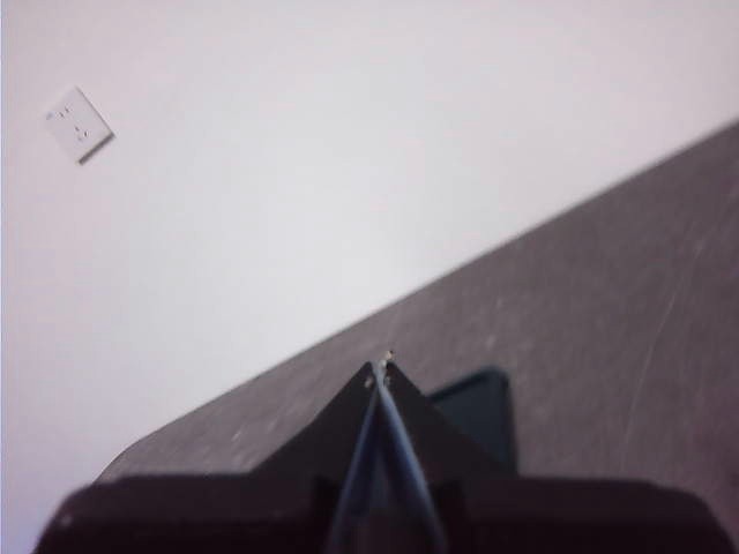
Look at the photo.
Question: Estimate the true distance between the point at (557,446) and the point at (695,301). Give it in meters.
Answer: 0.165

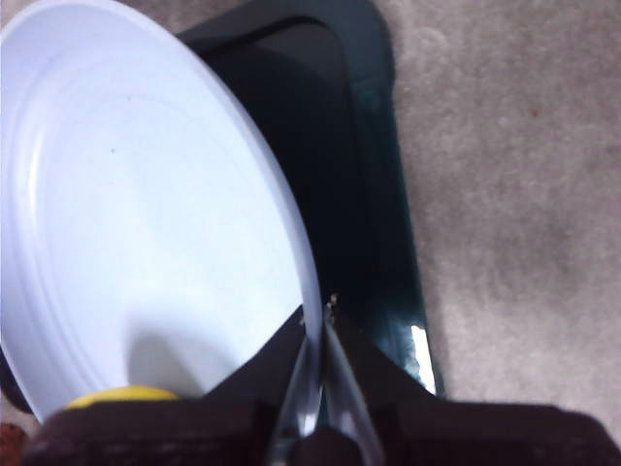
Question: Estimate the true distance between the point at (317,257) and the point at (440,385). Give it in meters.
Answer: 0.060

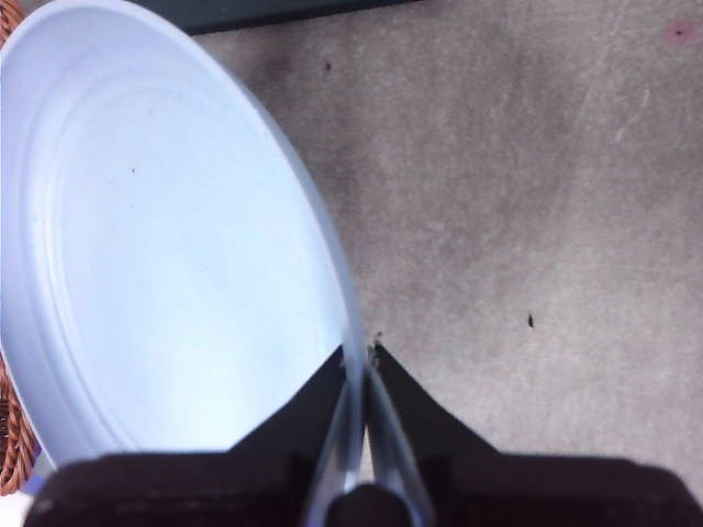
Question: Estimate the true distance between the point at (349,201) and the point at (679,339). Give it in meters.
Answer: 0.167

